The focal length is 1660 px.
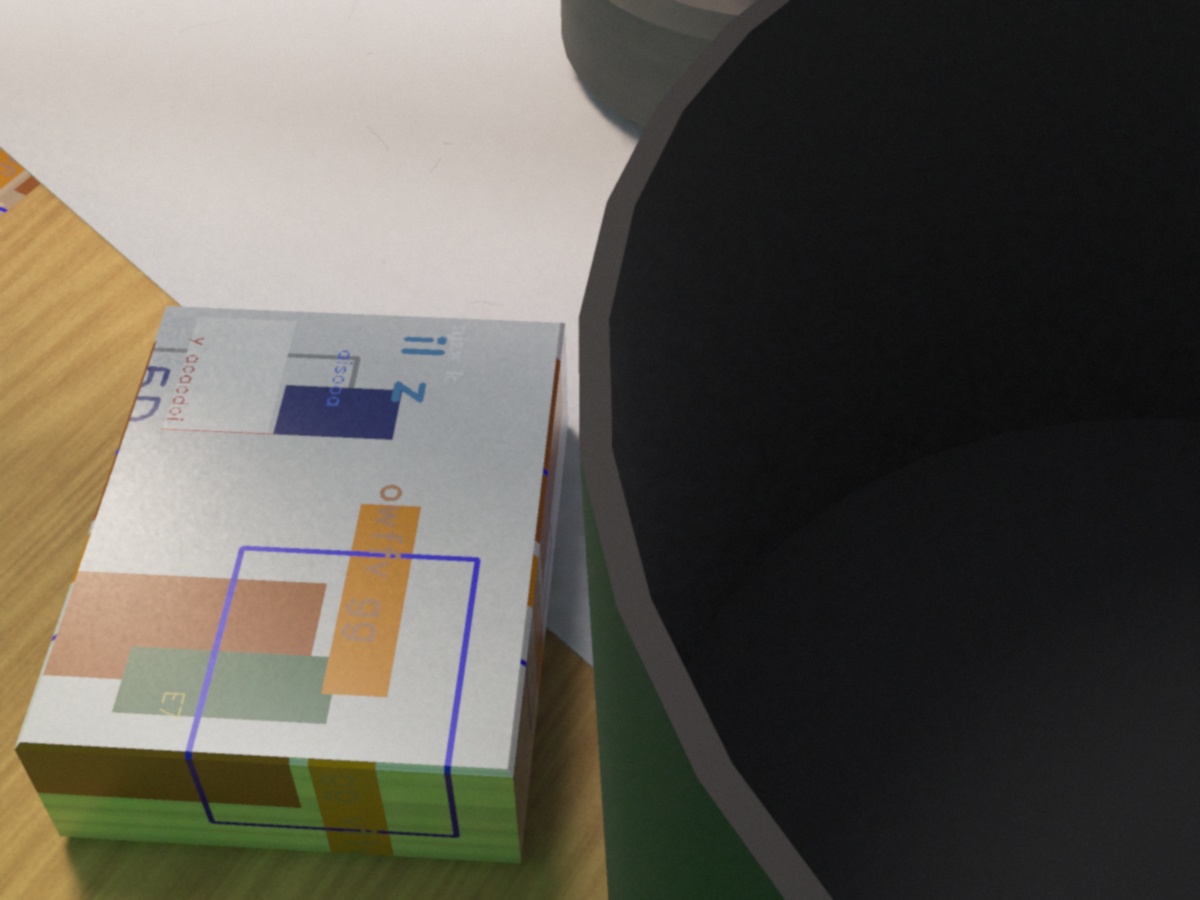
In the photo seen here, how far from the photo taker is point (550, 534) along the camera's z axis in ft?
0.906

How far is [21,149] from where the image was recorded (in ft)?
1.184

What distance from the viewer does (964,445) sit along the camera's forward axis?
0.976 ft

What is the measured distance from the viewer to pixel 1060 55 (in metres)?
0.238

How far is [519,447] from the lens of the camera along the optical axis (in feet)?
0.878

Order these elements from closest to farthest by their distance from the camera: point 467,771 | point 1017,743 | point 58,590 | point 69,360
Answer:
point 467,771
point 1017,743
point 58,590
point 69,360

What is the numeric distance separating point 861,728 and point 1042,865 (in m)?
0.034

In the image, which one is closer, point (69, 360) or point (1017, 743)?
point (1017, 743)

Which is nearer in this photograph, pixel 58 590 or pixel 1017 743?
pixel 1017 743

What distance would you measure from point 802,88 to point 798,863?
116 millimetres

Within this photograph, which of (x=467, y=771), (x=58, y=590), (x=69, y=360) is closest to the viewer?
(x=467, y=771)

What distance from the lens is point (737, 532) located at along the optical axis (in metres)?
0.264

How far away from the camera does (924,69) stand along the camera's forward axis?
0.227 m

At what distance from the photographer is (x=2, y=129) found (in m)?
0.366

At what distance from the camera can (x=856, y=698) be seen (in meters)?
0.263

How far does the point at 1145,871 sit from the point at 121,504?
16.5 centimetres

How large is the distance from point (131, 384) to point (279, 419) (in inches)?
2.26

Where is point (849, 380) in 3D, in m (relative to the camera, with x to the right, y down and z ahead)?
(0.040, -0.011, 0.266)

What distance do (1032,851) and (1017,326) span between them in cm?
8.7

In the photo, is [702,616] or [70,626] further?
[702,616]

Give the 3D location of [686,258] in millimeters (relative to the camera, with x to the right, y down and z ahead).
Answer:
(10, -23, 200)

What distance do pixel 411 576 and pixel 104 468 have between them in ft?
0.267

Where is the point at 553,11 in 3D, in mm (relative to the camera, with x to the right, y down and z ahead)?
(-11, -104, 394)
